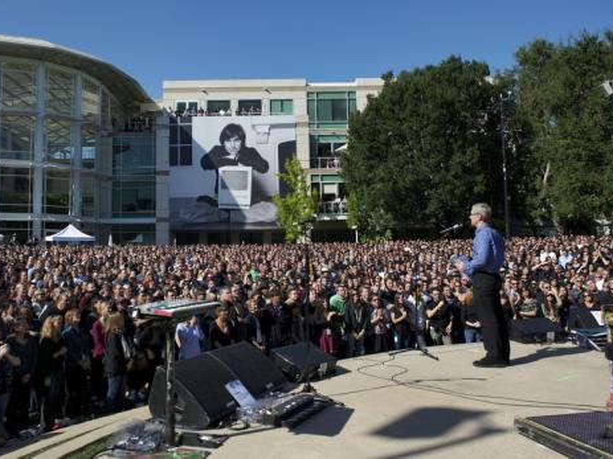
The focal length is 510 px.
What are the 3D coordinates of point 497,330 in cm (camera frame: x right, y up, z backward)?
(237, -126, -654)

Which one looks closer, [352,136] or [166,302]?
[166,302]

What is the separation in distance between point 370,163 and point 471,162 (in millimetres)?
7427

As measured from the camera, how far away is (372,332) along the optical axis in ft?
37.1

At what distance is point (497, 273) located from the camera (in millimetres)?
6528

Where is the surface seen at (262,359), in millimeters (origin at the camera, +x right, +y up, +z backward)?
(-521, -1534, -5970)

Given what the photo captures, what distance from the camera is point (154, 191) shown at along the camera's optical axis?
4580 cm

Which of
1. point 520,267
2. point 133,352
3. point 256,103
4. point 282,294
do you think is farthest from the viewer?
point 256,103

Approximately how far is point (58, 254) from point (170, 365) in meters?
19.6

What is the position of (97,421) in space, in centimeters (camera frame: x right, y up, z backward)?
(-233, -214, -549)

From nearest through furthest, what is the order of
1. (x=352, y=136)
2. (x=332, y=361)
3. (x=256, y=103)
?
(x=332, y=361)
(x=352, y=136)
(x=256, y=103)

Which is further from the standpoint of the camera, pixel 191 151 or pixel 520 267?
pixel 191 151

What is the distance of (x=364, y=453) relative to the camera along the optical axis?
397cm

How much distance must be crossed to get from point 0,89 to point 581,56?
4067 centimetres

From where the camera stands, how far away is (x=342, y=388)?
19.5ft

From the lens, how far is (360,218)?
4199 cm

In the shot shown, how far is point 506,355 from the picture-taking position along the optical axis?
6683 millimetres

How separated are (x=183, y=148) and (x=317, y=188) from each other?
13.1 metres

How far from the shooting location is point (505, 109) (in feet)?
97.5

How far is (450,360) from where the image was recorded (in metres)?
7.30

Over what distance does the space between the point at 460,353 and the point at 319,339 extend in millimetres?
3454

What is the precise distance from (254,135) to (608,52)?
2705 centimetres

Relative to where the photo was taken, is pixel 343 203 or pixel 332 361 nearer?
pixel 332 361
